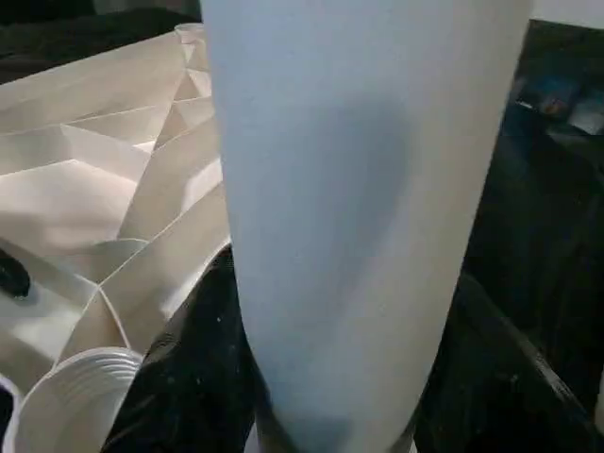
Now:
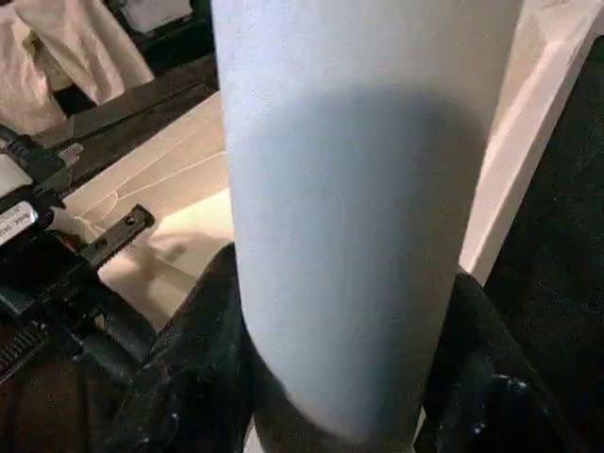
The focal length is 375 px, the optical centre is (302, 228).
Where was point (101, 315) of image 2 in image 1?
out of view
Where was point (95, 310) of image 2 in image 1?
out of view
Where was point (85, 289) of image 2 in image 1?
out of view
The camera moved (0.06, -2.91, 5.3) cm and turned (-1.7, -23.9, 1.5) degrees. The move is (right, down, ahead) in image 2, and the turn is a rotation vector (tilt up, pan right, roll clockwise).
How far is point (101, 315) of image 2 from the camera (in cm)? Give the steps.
Same point in image 1: out of view, so can't triangulate
Depth by eye: about 19.7 cm
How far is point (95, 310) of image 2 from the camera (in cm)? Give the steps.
Same point in image 1: out of view, so can't triangulate
Depth by eye: about 19.6 cm
